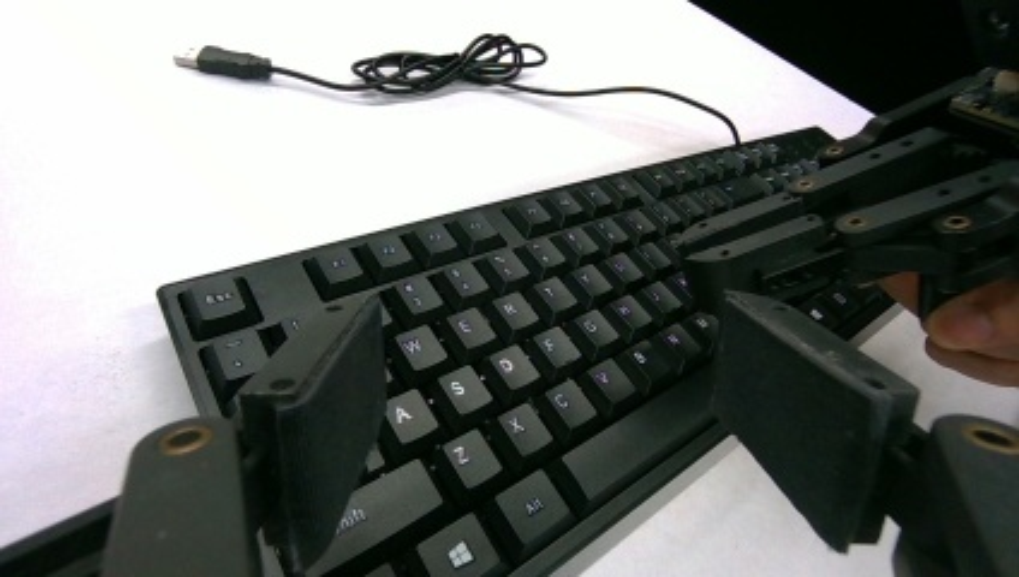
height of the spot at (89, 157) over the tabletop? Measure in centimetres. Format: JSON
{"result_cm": 0.0}
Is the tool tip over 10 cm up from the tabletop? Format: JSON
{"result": false}
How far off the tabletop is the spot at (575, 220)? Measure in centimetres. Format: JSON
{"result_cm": 2.0}
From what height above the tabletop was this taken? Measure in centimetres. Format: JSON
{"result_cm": 15.4}
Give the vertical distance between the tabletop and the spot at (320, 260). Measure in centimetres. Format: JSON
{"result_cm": 2.2}
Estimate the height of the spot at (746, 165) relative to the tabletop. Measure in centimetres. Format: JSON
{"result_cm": 2.0}
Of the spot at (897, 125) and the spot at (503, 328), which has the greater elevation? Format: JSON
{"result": "spot at (897, 125)"}
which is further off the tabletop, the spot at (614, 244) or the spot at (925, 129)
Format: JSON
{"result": "spot at (925, 129)"}
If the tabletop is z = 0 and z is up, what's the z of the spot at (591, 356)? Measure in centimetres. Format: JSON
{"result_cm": 1.8}
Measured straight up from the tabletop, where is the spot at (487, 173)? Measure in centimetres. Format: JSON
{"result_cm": 0.0}
